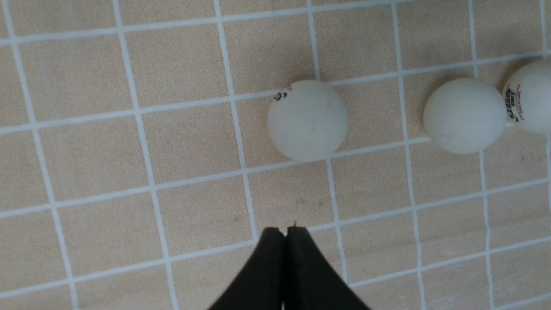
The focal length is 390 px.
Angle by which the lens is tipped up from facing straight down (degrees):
13°
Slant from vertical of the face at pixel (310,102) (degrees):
60°
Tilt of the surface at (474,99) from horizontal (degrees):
34°
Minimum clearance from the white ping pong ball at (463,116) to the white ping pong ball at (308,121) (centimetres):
5.0 centimetres
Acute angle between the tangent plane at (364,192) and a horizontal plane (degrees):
0°
